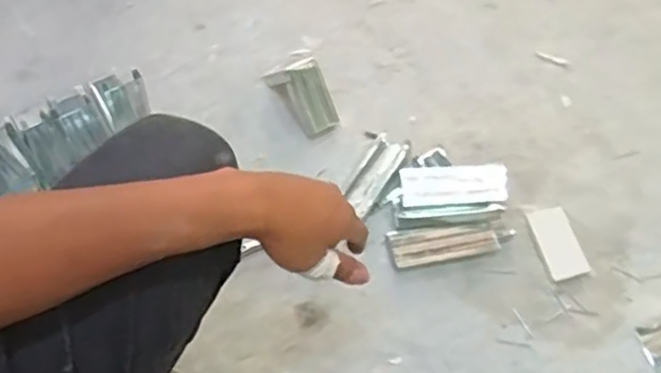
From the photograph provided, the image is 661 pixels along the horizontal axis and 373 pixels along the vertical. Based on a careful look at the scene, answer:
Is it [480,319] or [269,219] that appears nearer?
[269,219]

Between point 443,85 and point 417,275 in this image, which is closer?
point 417,275

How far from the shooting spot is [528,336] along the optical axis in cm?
81.4

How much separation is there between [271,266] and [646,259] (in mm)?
486

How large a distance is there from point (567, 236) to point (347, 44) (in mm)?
408

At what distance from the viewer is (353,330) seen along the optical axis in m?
0.803

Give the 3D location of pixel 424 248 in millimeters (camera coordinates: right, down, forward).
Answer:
(121, 80, 845)

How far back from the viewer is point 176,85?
969 mm

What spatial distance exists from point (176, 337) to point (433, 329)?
0.412 m

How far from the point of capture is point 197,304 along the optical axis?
0.488 meters

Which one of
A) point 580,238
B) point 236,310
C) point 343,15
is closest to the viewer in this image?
point 236,310

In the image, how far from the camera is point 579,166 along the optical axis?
906 millimetres

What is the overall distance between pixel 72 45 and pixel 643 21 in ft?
2.817

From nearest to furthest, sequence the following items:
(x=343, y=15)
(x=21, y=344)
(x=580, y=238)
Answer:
(x=21, y=344)
(x=580, y=238)
(x=343, y=15)

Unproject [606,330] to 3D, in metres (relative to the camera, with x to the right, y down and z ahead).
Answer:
(0.342, 0.178, 0.817)

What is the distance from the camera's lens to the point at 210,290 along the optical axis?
49.2 cm

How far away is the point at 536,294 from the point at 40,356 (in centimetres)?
59.8

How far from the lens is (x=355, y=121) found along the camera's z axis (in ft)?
3.044

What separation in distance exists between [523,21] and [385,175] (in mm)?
324

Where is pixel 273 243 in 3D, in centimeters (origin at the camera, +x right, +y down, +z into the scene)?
(-4.0, 4.0, 46.2)

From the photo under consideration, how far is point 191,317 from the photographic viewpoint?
1.604ft

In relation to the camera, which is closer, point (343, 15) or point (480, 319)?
point (480, 319)

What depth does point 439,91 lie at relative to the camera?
0.937 metres
